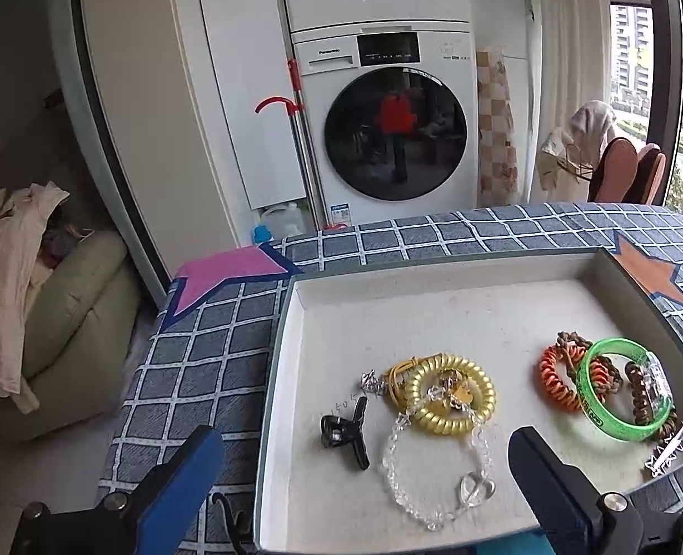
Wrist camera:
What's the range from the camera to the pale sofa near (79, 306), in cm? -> About 64.1 centimeters.
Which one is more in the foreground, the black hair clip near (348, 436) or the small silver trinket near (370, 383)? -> The black hair clip is nearer the lens.
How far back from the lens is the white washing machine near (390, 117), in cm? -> The camera is 106.0 centimeters from the white washing machine near (390, 117).
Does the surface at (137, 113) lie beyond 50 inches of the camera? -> No
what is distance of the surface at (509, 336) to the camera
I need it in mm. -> It's roughly 233 millimeters from the lens.
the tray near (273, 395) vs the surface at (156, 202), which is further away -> I think the surface at (156, 202).
